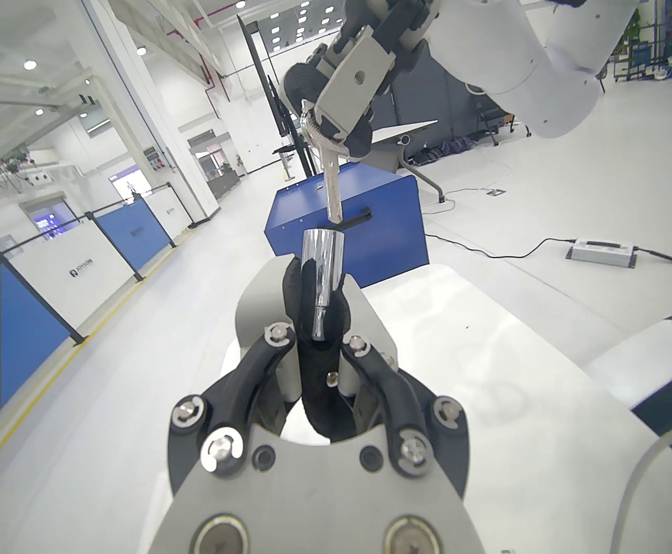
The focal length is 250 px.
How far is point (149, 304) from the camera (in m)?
2.876
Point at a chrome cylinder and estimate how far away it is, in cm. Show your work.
Position in the image: (323, 245)
Edge pixels: (317, 340), (323, 229)
Apparent span = sqrt((323 - 317)^2 + (340 - 229)^2) = 111 px
True span ≈ 5.1 cm
Distance from the camera = focal length * true span / apparent span = 250 * 5.1 / 111 = 11.5 cm
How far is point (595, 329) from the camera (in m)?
0.961
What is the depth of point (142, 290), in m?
3.416
